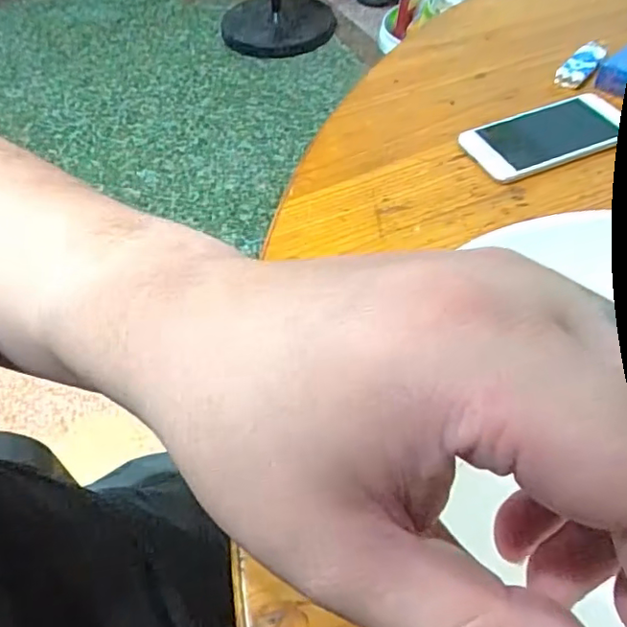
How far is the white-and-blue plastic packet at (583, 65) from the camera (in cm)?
52.0
